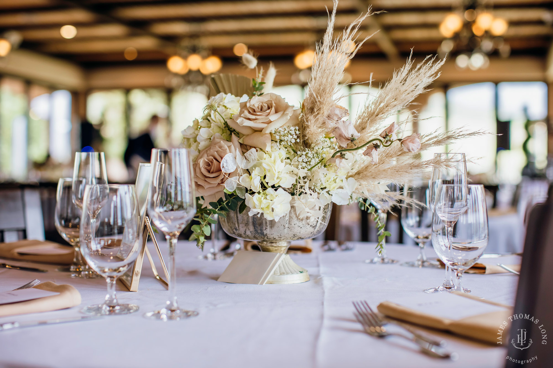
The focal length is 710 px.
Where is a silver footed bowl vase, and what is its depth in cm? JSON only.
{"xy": [277, 237], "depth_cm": 112.1}
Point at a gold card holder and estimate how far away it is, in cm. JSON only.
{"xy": [146, 232], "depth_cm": 106.4}
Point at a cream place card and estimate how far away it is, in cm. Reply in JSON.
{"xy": [251, 267], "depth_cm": 110.1}
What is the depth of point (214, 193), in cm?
110.4
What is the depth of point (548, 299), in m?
0.768
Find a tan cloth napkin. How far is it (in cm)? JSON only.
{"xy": [454, 326], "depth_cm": 82.1}
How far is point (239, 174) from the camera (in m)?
1.079
